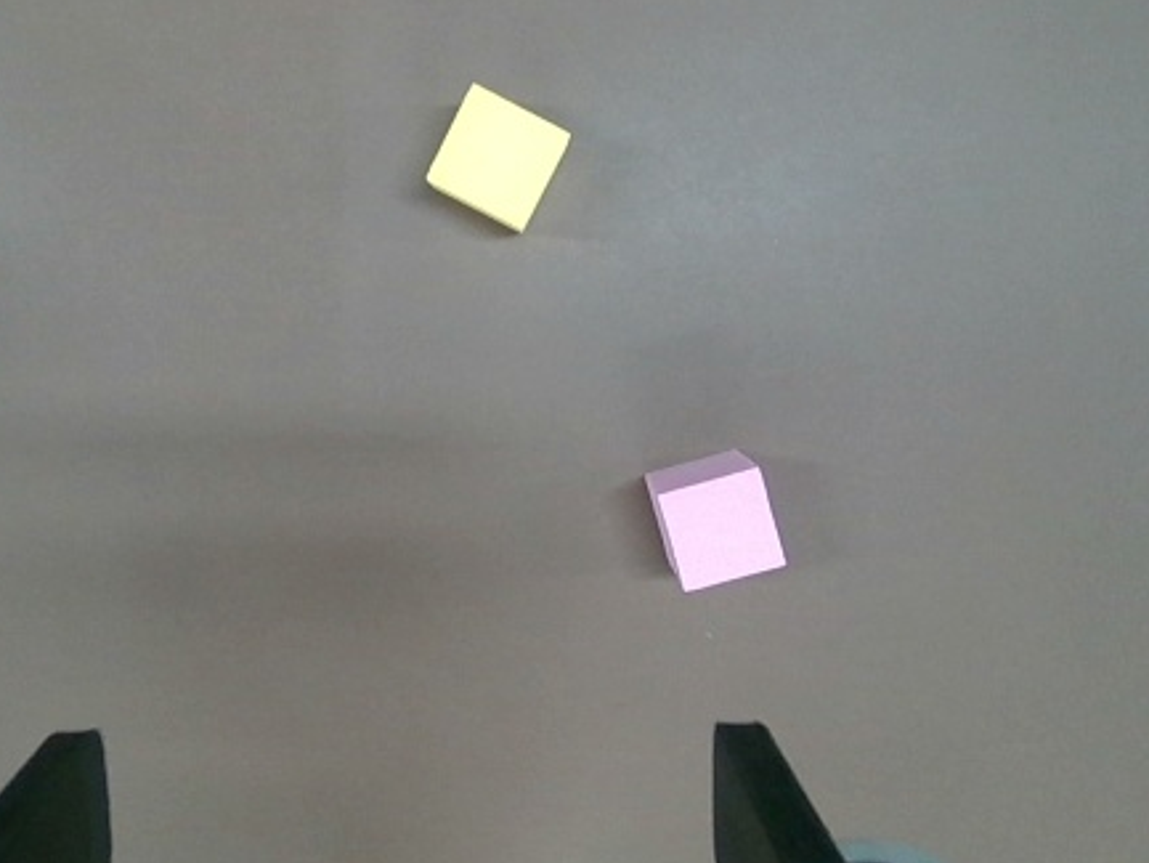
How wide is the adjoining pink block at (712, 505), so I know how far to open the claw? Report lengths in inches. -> 2.4 in
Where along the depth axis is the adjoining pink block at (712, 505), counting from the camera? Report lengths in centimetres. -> 58.3 cm
